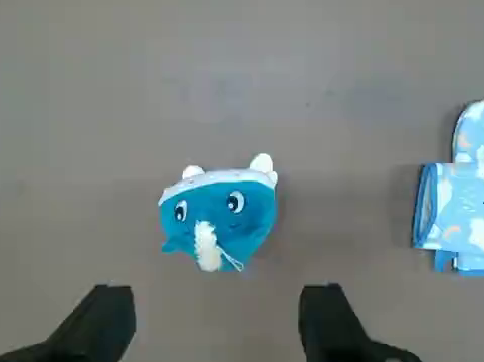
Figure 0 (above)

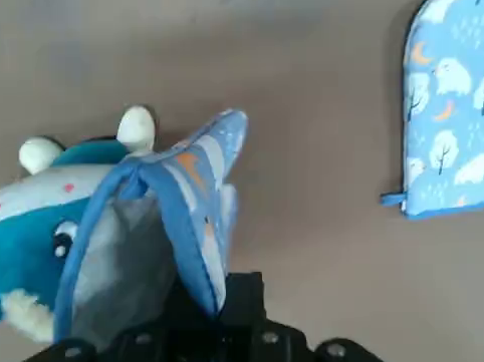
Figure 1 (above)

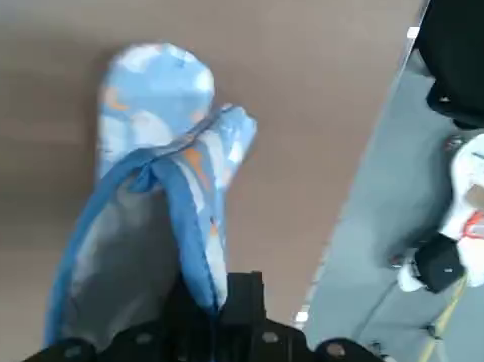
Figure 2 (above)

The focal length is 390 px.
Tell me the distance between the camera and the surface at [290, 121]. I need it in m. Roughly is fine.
0.49m
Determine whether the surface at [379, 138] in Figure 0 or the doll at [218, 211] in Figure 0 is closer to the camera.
The doll at [218, 211] in Figure 0
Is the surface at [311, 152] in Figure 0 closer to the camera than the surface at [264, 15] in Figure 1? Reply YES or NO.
NO
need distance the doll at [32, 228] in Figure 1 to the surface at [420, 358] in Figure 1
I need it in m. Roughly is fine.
0.62m
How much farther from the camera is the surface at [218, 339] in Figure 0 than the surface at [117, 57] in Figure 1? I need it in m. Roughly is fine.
0.26m
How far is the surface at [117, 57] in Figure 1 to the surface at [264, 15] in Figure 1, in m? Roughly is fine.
0.15m
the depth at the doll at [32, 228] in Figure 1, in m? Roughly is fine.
0.25m
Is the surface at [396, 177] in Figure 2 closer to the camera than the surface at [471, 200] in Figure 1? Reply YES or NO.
NO
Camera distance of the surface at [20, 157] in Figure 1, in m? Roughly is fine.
0.38m
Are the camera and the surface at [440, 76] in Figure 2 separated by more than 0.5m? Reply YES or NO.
YES
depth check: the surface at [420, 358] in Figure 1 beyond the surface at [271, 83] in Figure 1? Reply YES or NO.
YES
